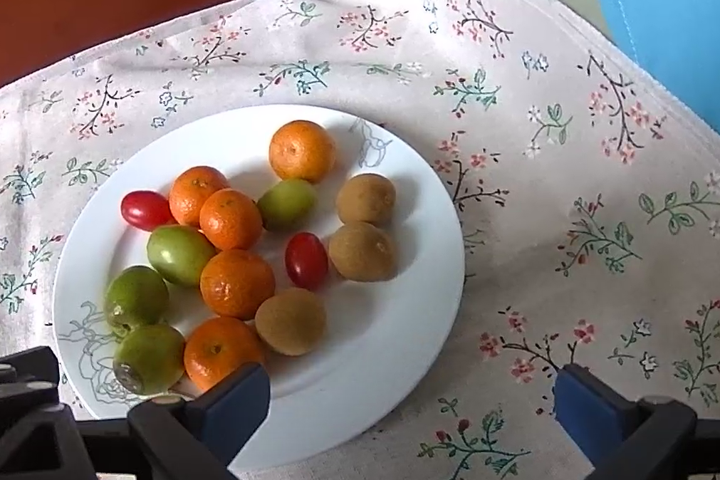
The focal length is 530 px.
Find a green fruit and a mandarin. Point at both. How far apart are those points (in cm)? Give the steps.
Green fruit: pixel (179, 251), depth ≈ 22.4 cm
Mandarin: pixel (238, 280), depth ≈ 21.2 cm
Gap in the image plane ≈ 3.5 cm
Depth gap = 22.4 - 21.2 = 1.2 cm
Distance = √(gap in the image plane² + depth gap²) = √(3.5² + 1.2²) = 3.7 cm
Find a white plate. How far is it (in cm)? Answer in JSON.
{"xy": [389, 332], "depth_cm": 22.5}
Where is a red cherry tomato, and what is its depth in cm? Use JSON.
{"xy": [143, 209], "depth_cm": 24.7}
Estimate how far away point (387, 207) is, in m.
0.249
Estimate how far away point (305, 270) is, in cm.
23.3
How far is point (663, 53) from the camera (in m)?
0.195
